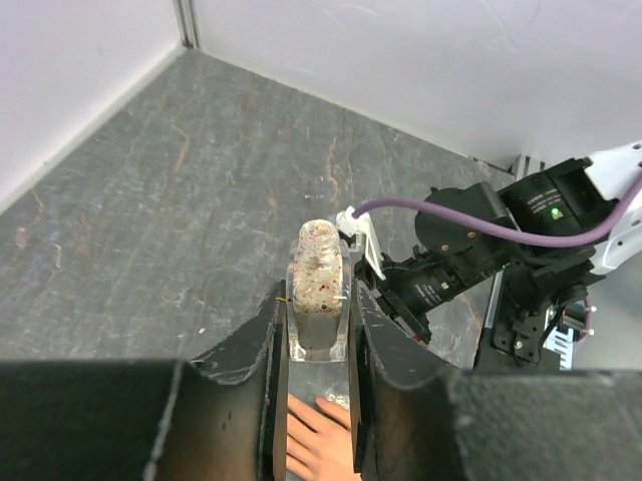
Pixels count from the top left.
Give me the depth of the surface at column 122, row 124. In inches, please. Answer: 26.9 in
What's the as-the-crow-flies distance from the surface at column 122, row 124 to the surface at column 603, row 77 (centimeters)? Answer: 79.4 cm
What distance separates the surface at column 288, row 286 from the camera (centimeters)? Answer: 12.6 cm
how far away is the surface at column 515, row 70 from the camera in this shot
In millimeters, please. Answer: 647 mm
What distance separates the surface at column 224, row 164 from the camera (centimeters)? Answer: 66.5 cm
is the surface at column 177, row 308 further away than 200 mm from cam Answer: Yes
